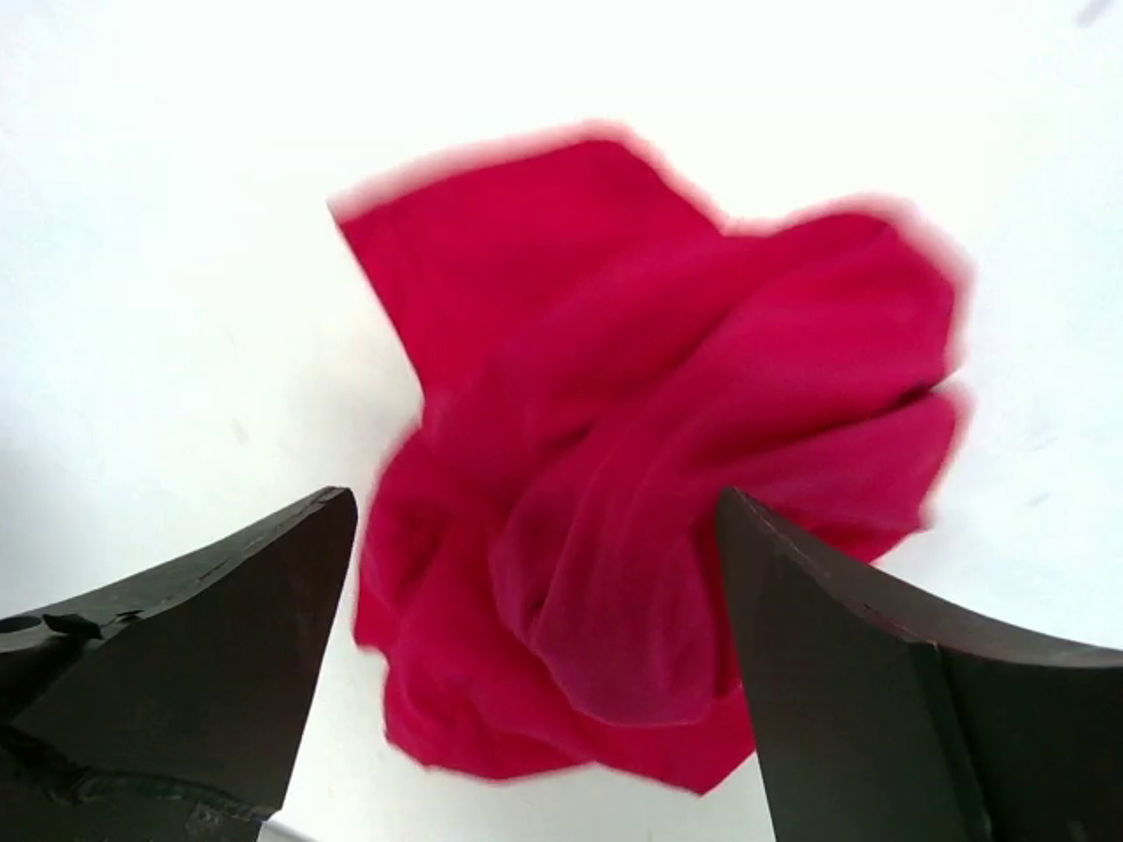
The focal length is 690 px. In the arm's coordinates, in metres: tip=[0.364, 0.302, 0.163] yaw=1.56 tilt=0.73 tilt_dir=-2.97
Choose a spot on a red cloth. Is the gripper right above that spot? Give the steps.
Red cloth: at (622, 358)
Going straight down, the gripper lands at: (582, 438)
Error right in the picture ≈ 0.013 m
Error up in the picture ≈ 0.026 m
Picture right, in the arm's axes = (cos(yaw), sin(yaw)) = (cos(1.56), sin(1.56)) = (0.011, 1.000)
Picture up, in the arm's axes = (-sin(yaw), cos(yaw)) = (-1.000, 0.011)
Move = error right × picture right + error up × picture up = 0.013 × (0.011, 1.000) + 0.026 × (-1.000, 0.011) = (-0.026, 0.013) m
New position = tip + move = (0.364, 0.302) + (-0.026, 0.013) = (0.338, 0.315) m
Length of the move = √((-0.026)² + 0.013²) = 0.029 m
Lined up (within 0.02 m)? 0.029 ≥ 0.02, so no
